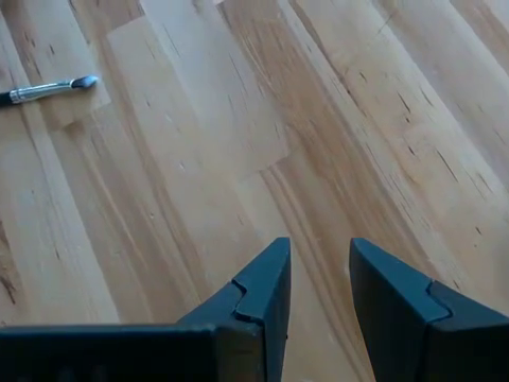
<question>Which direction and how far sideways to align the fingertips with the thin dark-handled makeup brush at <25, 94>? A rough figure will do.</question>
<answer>About 18 centimetres left.</answer>
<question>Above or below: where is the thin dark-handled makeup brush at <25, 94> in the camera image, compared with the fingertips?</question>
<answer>In the camera image, the thin dark-handled makeup brush at <25, 94> is above the fingertips.</answer>
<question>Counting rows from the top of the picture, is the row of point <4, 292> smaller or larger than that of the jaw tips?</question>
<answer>The row number is larger for point <4, 292>.</answer>
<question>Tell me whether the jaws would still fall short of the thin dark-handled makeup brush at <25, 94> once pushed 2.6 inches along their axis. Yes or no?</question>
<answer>yes</answer>
